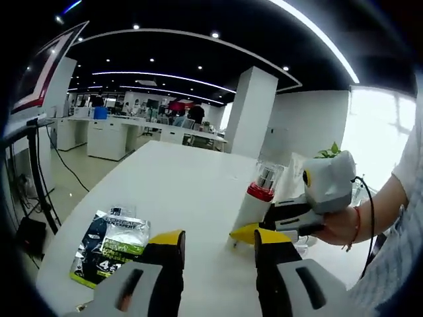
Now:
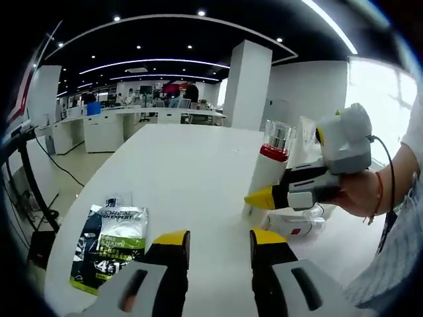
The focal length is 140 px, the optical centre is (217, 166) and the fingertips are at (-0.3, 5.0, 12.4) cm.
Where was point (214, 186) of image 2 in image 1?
[209, 210]
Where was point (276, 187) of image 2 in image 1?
[261, 224]
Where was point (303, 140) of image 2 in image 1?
[292, 175]
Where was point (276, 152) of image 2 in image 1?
[262, 192]
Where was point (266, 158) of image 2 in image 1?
[252, 198]
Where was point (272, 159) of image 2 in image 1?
[258, 199]
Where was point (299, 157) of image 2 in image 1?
[288, 190]
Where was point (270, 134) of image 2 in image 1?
[259, 174]
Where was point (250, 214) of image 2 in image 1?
[234, 246]
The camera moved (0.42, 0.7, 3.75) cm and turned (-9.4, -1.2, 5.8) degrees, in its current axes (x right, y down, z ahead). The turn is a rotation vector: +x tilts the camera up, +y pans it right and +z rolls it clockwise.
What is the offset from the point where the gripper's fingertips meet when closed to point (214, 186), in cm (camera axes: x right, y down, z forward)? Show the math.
Match in image 1: (209, 210)
Lens distortion: small
Corrected for the turn = (209, 210) rotated by (9.4, 1.2, -5.8) degrees = (215, 186)
Parallax in x = 215 - 214 = 1 px, too small to triangulate
Estimated depth ~ 31.0 cm
Right of the camera = (x - centre x) * depth / focal length = (214 - 217) * 31.0 / 140 = -0.7 cm
Down from the camera = (y - centre y) * depth / focal length = (186 - 166) * 31.0 / 140 = 4.4 cm
From the fingertips = (right, down, depth) - fingertips = (-0.7, 4.4, 31.0) - (-0.3, 5.0, 12.4) = (-0.4, -0.6, 18.6) cm
Is that point where the fingertips would close? no
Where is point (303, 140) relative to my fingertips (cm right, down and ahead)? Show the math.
Match in image 1: (292, 175)
Lens distortion: too large to triangulate
Estimated depth ~ 22.8 cm
Right of the camera ~ 16.3 cm
Down from the camera ~ -4.9 cm
From the fingertips = (right, down, depth) - fingertips = (16.3, -4.9, 22.8) - (-0.3, 5.0, 12.4) = (16.6, -9.9, 10.4) cm
Is that point where the fingertips would close? no
